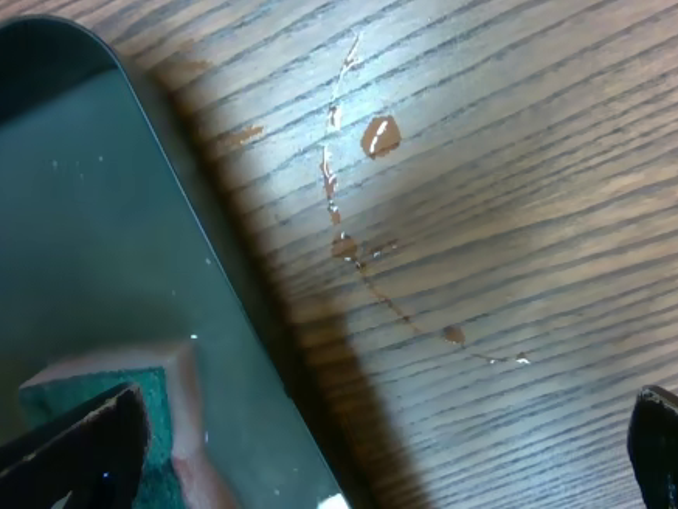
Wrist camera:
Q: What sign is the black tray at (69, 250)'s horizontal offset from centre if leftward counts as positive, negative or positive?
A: Positive.
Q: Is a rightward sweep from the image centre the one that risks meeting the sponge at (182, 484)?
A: No.
